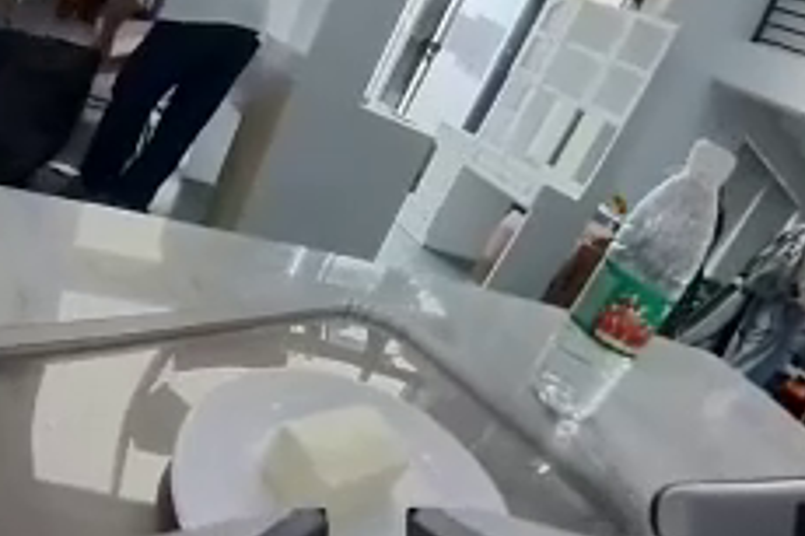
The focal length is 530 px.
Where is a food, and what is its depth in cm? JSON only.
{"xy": [334, 464], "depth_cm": 19.8}
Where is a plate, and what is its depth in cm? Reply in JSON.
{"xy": [218, 481], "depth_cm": 19.0}
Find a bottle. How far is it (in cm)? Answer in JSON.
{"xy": [659, 243], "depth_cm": 34.9}
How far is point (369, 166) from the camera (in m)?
1.804
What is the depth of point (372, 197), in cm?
187.1
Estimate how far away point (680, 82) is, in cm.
401.4
